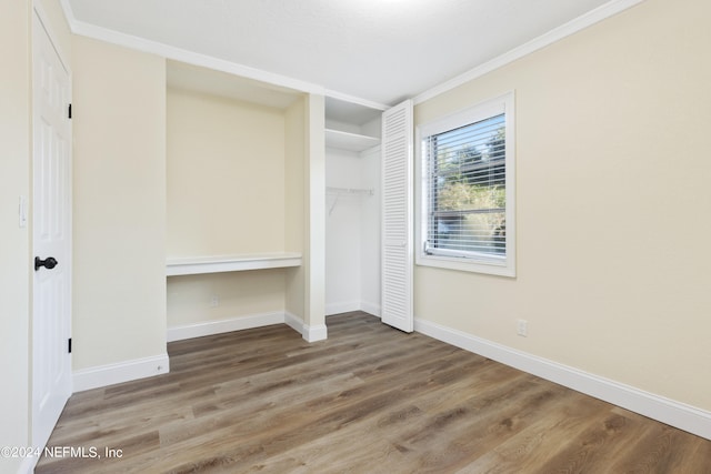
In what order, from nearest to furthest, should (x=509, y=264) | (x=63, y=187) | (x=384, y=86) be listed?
(x=63, y=187), (x=509, y=264), (x=384, y=86)

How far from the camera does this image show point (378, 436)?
5.98 ft

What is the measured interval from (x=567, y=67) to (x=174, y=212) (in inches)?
142

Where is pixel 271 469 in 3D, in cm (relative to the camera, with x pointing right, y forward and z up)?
(-40, 157, -111)

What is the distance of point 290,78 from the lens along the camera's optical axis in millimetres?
3135

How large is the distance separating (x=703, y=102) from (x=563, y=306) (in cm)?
144

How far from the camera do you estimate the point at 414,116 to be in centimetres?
367

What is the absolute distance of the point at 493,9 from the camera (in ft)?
7.09

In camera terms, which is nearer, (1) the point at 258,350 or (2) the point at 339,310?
(1) the point at 258,350

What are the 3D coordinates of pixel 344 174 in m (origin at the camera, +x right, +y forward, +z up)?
(-0.14, 4.39, 0.83)

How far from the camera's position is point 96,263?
234 cm

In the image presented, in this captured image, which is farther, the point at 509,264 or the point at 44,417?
the point at 509,264

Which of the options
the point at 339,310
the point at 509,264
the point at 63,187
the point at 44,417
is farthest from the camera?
the point at 339,310

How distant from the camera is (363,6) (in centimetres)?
212

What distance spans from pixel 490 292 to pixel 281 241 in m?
2.36

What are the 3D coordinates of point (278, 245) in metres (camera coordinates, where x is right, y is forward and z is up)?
(-0.92, 3.92, -0.11)

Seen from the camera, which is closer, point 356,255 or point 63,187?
point 63,187

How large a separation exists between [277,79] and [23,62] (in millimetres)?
1928

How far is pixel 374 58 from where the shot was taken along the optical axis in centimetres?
277

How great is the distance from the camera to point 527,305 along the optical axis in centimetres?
264

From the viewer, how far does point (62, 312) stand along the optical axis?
2078mm

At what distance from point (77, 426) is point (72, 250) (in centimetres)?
111

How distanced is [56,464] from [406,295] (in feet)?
9.38
